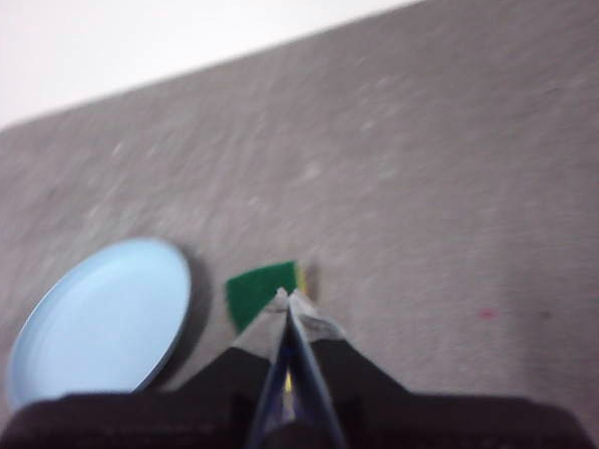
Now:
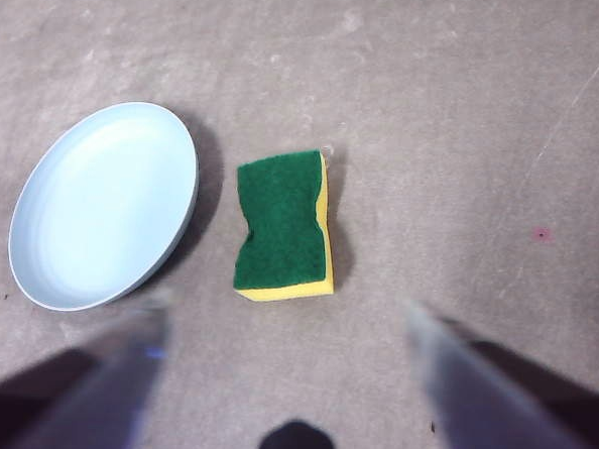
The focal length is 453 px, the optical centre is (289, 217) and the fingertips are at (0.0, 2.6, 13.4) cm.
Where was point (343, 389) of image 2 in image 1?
out of view
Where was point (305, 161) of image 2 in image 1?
[283, 270]
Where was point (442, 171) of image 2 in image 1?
[397, 272]
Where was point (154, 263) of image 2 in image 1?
[149, 373]
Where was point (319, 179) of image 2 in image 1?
[296, 282]
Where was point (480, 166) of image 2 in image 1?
[427, 266]
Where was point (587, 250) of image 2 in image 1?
[526, 323]
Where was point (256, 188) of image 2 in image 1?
[242, 297]
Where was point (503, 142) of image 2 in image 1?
[442, 246]
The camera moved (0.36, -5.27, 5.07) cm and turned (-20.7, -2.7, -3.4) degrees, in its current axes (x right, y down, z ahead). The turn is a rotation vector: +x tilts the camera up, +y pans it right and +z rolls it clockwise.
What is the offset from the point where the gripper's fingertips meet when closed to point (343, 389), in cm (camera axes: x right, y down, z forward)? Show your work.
Same point in image 1: out of view, so can't triangulate
Depth by eye ≈ 28.8 cm
Right of the camera = (x − centre x) × depth / focal length = (343 − 289) × 28.8 / 453 = 3.4 cm
Down from the camera = (y − centre y) × depth / focal length = (389 − 217) × 28.8 / 453 = 10.9 cm
From the fingertips = (right, down, depth) − fingertips = (3.4, 10.9, 28.8) − (0.0, 2.6, 13.4) = (3.4, 8.3, 15.4) cm
Would the fingertips close on that exact spot? no
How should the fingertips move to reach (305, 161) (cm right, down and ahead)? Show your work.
Same point in image 1: (283, 270)
Lens distortion: small
With the camera's turn undone = (283, 270) rotated by (20.7, 2.7, 3.4) degrees = (306, 104)
Disparity in y = 104 − 161 = -57 px
Pixels from centre = 104 − 217 = -113 px
Depth = (focal length × move down − pixels from centre × move ahead) / disparity = (453 × (-5.27) − (-113) × 5.07) / (-57) = (-2387.31 − (-572.91)) / (-57) = -1814.4 / (-57) = 31.8 cm
Right of the camera = (x − centre x) × depth / focal length = (305 − 289) × 31.8 / 453 = 1.1 cm
Down from the camera = (y − centre y) × depth / focal length = (161 − 217) × 31.8 / 453 = -3.9 cm
From the fingertips = (right, down, depth) − fingertips = (1.1, -3.9, 31.8) − (0.0, 2.6, 13.4) = (1.1, -6.5, 18.4) cm
Would the fingertips close on that exact spot? no
